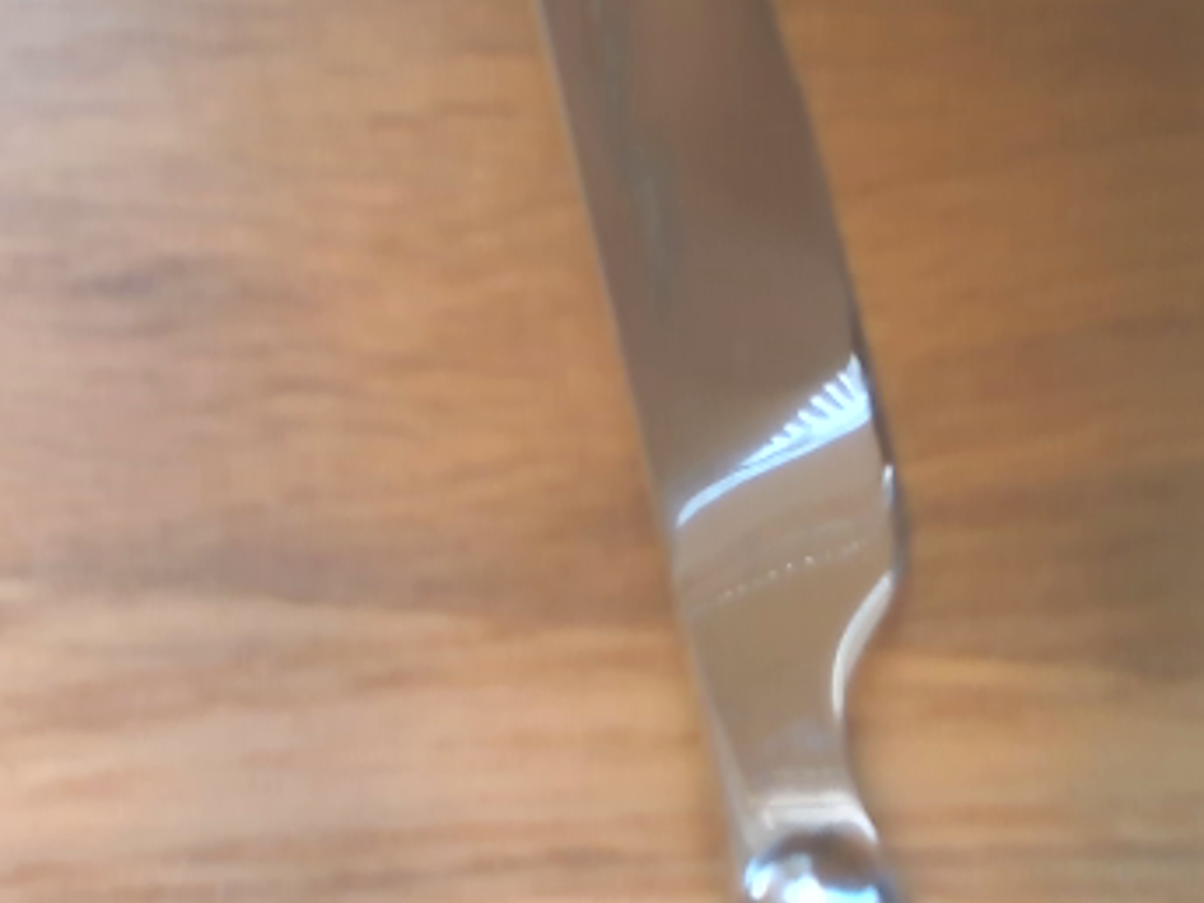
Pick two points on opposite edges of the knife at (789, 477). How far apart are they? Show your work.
True size ≈ 1.7 cm
Endpoints: (656, 505), (890, 457)
Size in pixels = √((890 − 656)² + (505 − 457)²) = 239 px
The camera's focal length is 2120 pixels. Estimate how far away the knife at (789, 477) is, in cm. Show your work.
Depth = focal length × true size ÷ size in pixels = 2120 × 1.7 ÷ 239 = 15.1 cm
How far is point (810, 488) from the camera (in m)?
0.151
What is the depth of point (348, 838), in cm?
14.9
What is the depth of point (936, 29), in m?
0.154
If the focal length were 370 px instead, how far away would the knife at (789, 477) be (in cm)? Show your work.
Depth = focal length × true size ÷ size in pixels = 370 × 1.7 ÷ 239 = 2.6 cm
